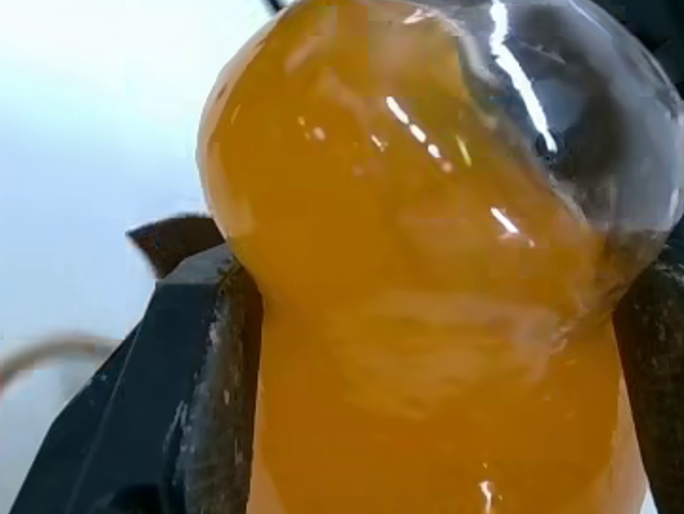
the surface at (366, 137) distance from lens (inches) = 2.9
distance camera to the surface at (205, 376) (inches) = 2.8
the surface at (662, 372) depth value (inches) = 3.3
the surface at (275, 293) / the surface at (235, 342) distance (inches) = 0.3
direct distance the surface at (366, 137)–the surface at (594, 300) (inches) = 1.2
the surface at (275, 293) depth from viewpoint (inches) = 3.3
